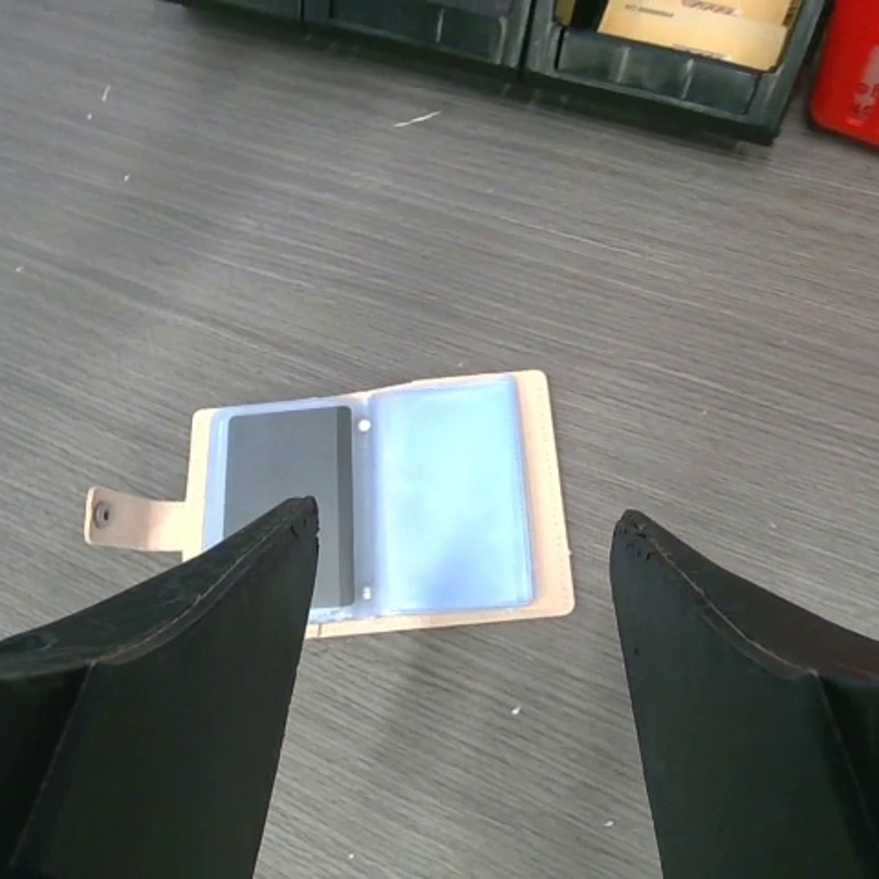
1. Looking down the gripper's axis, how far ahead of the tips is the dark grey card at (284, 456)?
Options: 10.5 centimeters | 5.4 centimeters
10.5 centimeters
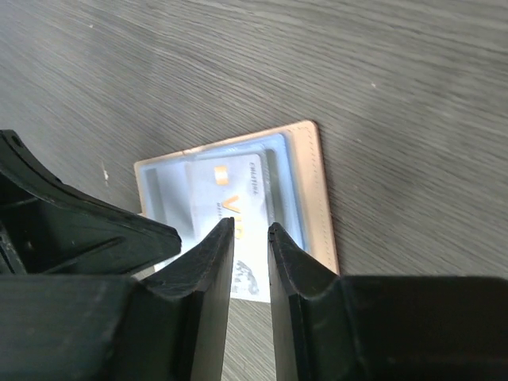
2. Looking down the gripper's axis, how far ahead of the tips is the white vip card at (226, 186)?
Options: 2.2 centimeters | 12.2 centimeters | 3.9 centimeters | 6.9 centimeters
3.9 centimeters
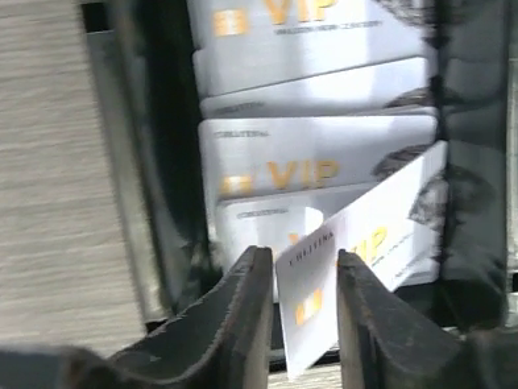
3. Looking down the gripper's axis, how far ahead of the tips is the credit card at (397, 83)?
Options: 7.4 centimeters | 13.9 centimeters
7.4 centimeters
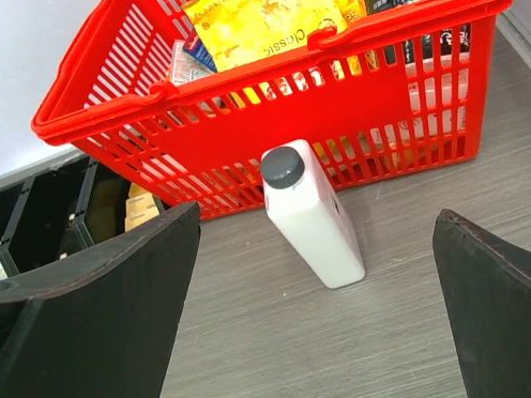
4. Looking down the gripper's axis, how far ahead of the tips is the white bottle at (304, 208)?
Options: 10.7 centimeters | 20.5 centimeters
10.7 centimeters
